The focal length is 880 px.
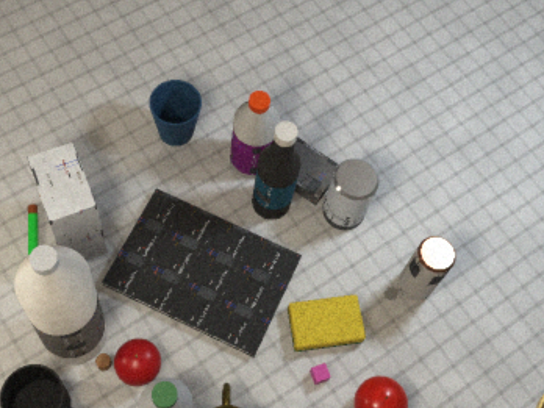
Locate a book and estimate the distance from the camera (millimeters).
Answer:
(204,271), 1284 millimeters

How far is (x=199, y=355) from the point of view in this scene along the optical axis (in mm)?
1248

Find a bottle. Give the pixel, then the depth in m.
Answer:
(61,304), 1.007 m

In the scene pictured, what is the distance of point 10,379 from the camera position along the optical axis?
3.726ft

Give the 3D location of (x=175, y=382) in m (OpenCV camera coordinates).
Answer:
(-0.117, 0.216, 1.081)

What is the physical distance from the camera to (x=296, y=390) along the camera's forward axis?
124.1 cm

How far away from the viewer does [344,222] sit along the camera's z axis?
131.1 cm

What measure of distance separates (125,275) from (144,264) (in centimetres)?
3.1

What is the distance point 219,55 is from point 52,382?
1.917 ft

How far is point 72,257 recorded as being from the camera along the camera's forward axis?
102.2 cm

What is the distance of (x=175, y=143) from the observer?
4.462 feet

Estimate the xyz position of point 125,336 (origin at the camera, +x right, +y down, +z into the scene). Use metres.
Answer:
(-0.206, 0.187, 1.249)

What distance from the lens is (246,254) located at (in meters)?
1.300

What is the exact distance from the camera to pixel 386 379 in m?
1.201
